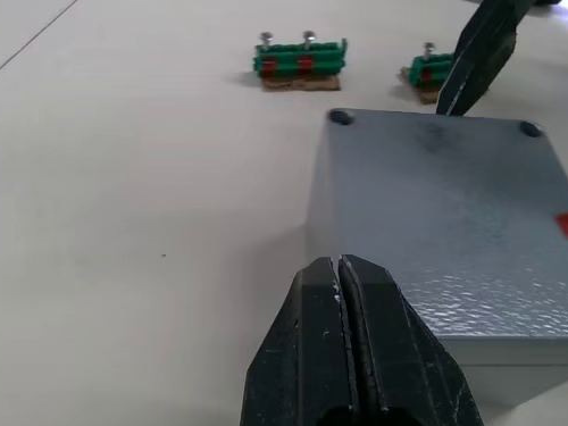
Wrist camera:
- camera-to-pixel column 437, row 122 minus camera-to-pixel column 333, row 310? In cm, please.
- ~7.4cm.
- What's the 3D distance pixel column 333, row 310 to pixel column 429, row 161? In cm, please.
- ~7.9cm.
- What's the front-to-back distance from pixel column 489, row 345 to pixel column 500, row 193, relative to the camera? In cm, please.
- ~2.7cm.
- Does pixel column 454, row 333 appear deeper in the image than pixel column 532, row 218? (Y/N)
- N.
